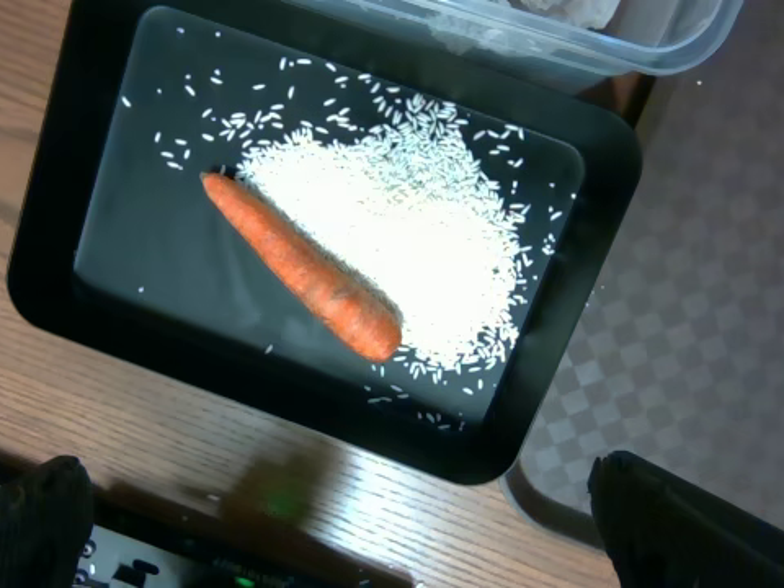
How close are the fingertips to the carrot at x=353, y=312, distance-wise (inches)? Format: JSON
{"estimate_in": 6.8}
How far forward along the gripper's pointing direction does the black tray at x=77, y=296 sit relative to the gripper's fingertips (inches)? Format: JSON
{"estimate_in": 7.9}
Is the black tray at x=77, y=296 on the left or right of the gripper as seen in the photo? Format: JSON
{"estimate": "left"}
